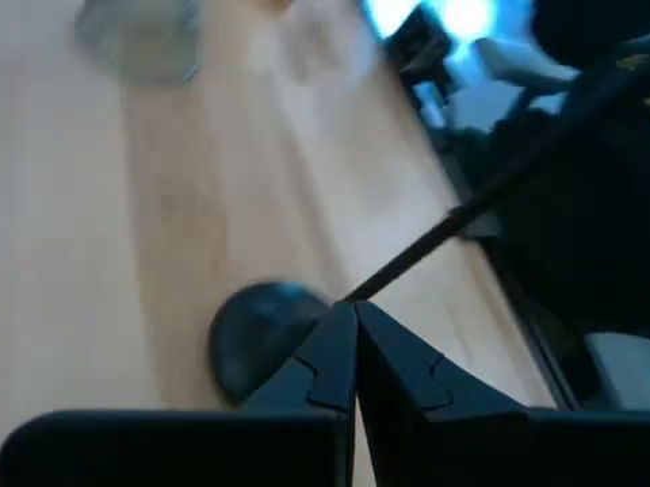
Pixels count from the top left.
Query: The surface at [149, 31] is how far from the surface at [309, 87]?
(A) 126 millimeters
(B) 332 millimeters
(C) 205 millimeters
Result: (A) 126 millimeters
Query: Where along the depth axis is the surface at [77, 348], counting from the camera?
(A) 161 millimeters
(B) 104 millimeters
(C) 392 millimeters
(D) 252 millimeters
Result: (A) 161 millimeters
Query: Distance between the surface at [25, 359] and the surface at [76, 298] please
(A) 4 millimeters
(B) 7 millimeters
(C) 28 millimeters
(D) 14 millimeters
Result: (C) 28 millimeters
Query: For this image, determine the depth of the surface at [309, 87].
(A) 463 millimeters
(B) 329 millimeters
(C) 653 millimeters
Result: (B) 329 millimeters
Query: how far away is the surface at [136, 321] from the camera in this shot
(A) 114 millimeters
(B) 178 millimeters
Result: (B) 178 millimeters
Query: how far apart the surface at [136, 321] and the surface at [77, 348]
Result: 23 millimeters
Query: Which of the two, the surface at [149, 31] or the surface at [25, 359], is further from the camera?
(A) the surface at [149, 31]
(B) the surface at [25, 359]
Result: (A) the surface at [149, 31]
